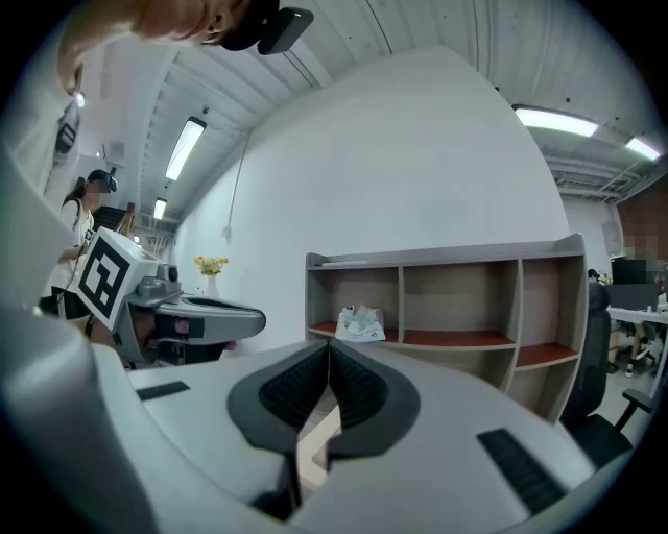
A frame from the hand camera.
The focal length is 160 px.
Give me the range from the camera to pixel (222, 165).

The depth of pixel (222, 165) is 1652 mm.

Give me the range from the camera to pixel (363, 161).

The depth of pixel (363, 161) is 628 mm.

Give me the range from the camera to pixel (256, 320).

The depth of pixel (256, 320) is 149 mm.

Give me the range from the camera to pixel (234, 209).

The depth of pixel (234, 209) is 1212 mm.

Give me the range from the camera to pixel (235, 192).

The depth of pixel (235, 192) is 1256 mm.

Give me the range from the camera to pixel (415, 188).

The depth of pixel (415, 188) is 509 mm.

